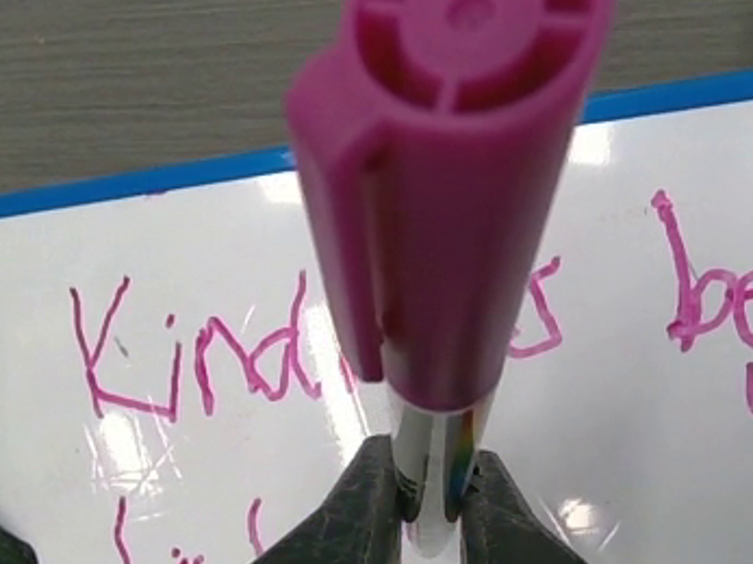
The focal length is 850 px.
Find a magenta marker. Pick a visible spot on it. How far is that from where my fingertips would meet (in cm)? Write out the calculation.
Where the fingertips would meet: pixel (431, 468), depth ~ 14.9 cm
Magenta marker: pixel (432, 118), depth ~ 4.5 cm
Forward = object depth - fingertip depth = 4.5 - 14.9 = -10.4 cm
Right of the fingertips ~ 0.2 cm
Down from the fingertips ~ -3.1 cm
Distance = sqrt(forward**2 + right**2 + down**2) = sqrt((-10.4)**2 + 0.2**2 + (-3.1)**2) = 10.9 cm
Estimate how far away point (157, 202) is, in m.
0.208
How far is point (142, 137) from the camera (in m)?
0.425
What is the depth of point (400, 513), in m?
0.123
